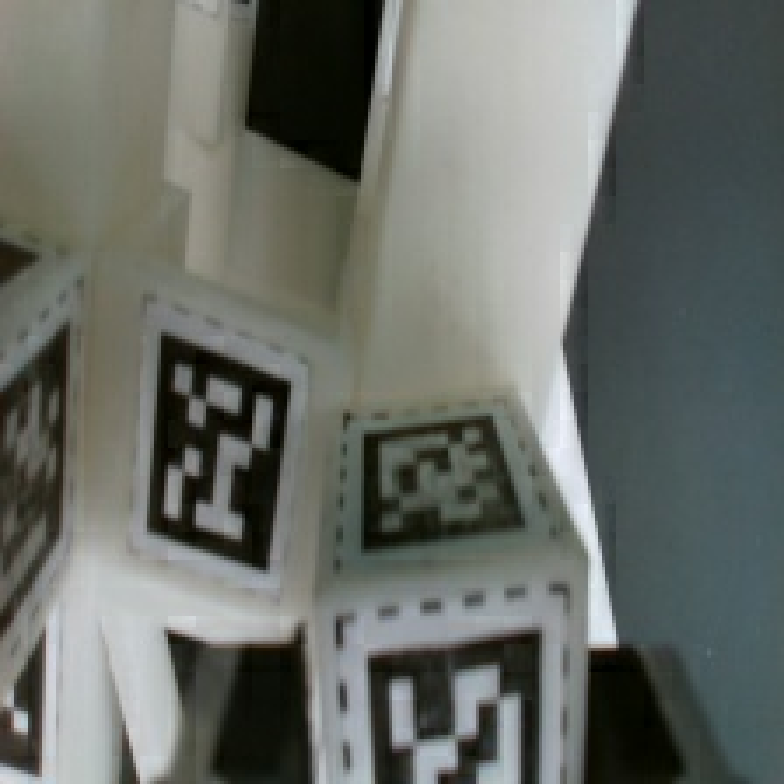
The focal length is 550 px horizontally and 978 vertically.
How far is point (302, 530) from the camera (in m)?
0.084
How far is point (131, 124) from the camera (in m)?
0.083
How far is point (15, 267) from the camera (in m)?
0.070
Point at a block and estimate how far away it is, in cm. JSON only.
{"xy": [449, 596], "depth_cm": 6.0}
